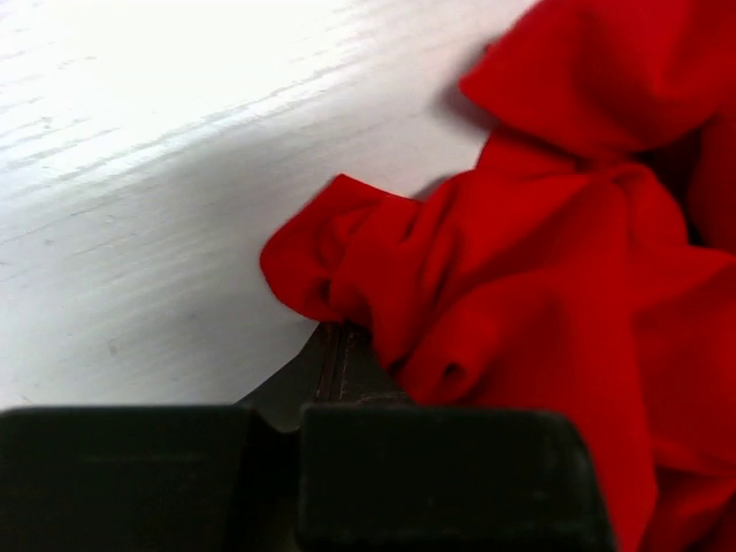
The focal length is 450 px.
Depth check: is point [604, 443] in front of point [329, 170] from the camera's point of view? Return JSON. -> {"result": true}
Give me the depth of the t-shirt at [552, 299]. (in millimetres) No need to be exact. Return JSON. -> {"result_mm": 109}
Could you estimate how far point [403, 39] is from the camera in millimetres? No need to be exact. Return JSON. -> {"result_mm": 130}
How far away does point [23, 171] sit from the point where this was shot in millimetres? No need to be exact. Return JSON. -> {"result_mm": 112}
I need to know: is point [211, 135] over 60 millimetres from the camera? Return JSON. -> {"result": true}
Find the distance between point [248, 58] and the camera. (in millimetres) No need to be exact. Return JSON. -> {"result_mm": 120}
